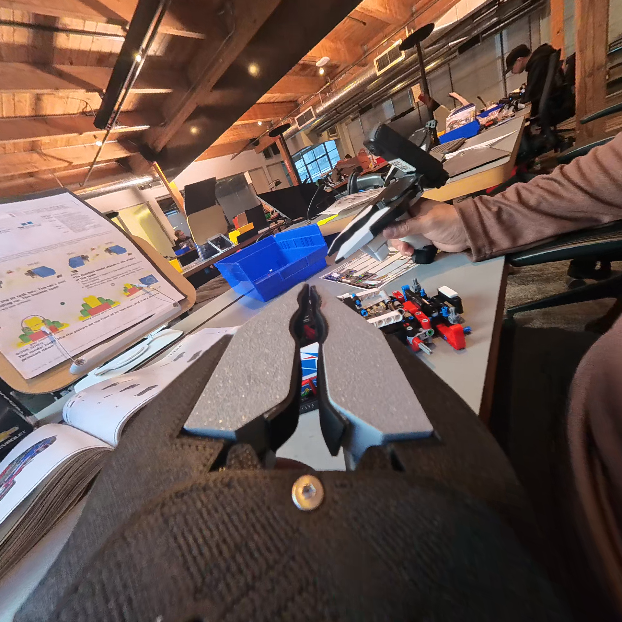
Q: Looking at this photo, what's the depth of the spot at pixel (x=570, y=25)?
A: 384 cm
Q: Looking at this photo, what's the depth of the spot at pixel (x=414, y=253)?
A: 42 cm
Q: Looking at this photo, what's the depth of the spot at pixel (x=547, y=65)?
A: 223 cm
Q: Looking at this photo, what's the depth of the spot at pixel (x=469, y=296)?
A: 29 cm
Q: Looking at this photo, what's the depth of the spot at pixel (x=545, y=11)?
A: 456 cm
